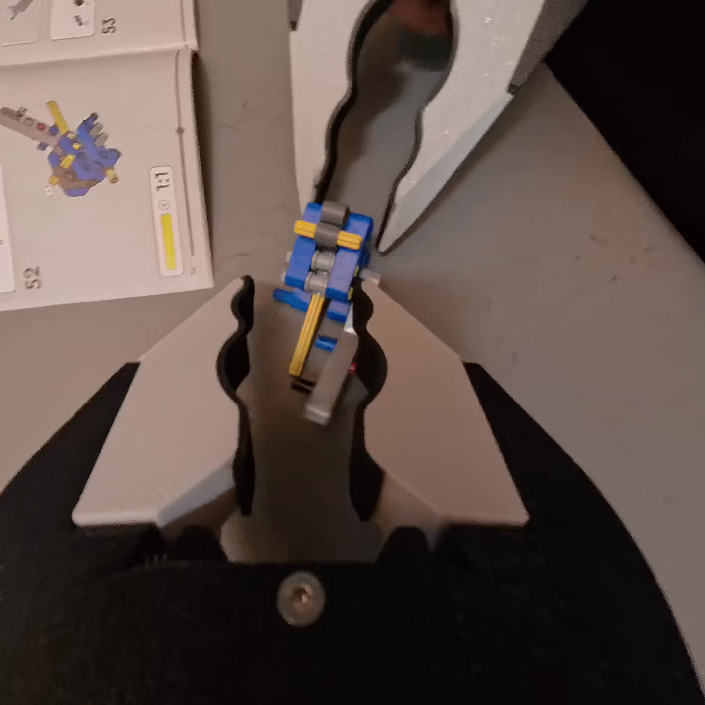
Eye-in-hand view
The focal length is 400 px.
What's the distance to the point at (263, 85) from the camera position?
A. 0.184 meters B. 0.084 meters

A. 0.184 meters

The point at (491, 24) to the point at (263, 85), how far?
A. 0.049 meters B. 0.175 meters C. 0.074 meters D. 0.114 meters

D. 0.114 meters

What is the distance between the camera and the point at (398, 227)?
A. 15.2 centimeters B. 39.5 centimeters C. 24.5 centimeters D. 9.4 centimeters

A. 15.2 centimeters

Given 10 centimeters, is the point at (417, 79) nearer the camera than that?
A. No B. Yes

A. No

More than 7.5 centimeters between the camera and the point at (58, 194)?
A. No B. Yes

B. Yes

